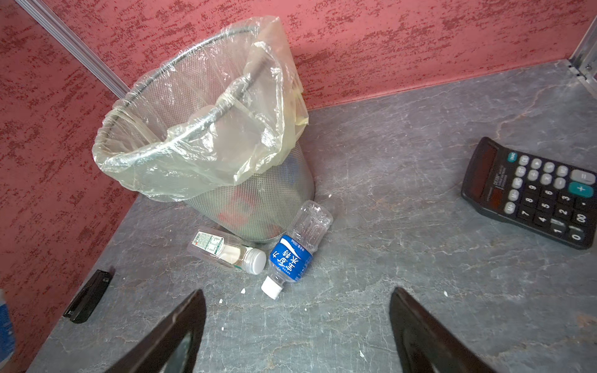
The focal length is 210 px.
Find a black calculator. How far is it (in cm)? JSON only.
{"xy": [533, 192], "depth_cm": 29.7}
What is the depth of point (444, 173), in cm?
38.0
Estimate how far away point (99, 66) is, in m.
0.657
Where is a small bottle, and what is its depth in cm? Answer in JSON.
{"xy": [291, 255], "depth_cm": 33.4}
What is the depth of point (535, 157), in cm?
32.2
